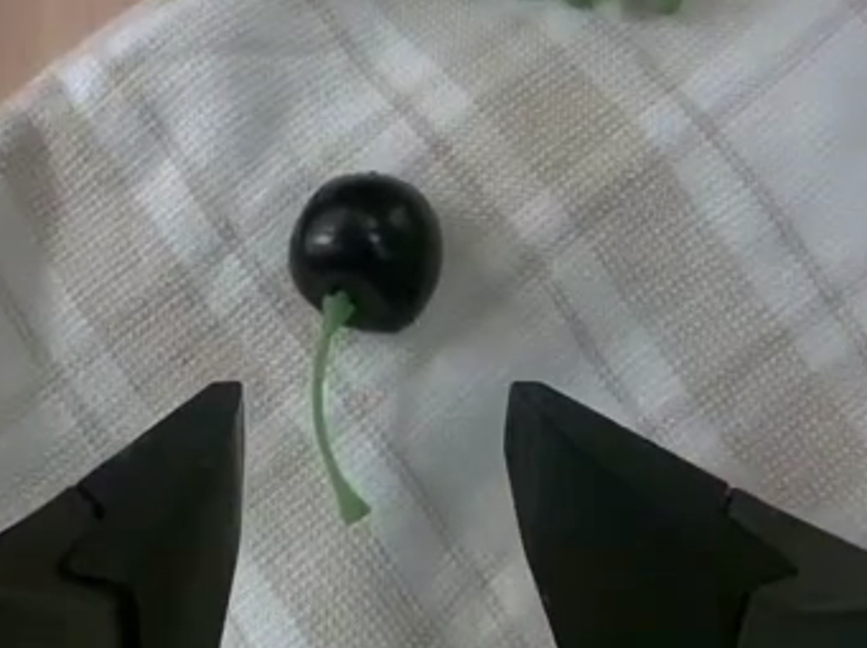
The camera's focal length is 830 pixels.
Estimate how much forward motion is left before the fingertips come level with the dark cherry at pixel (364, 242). Estimated 0.023 m.
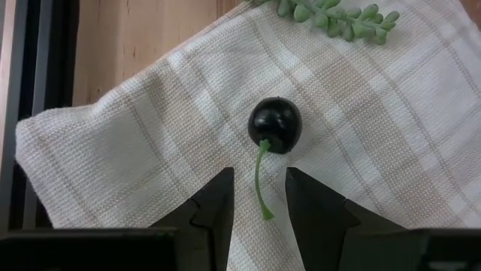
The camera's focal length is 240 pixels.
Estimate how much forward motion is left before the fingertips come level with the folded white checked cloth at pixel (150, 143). Estimated 0.013 m.
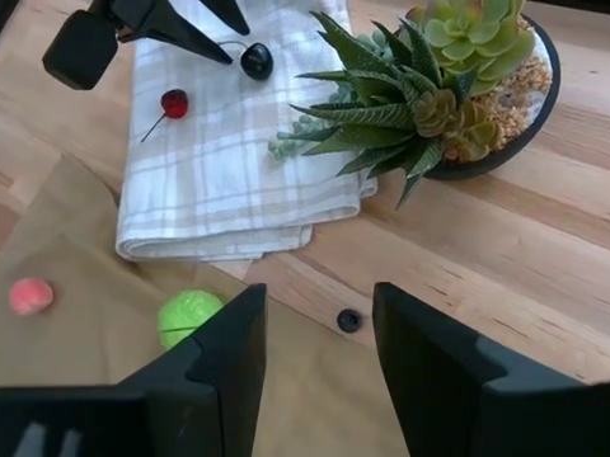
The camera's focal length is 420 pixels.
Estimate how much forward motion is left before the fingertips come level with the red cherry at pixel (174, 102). Estimated 0.256 m.
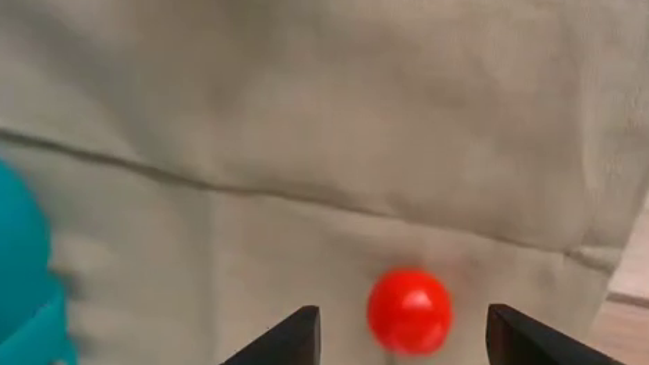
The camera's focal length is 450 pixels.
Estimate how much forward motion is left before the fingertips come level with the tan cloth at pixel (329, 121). Estimated 0.031 m.
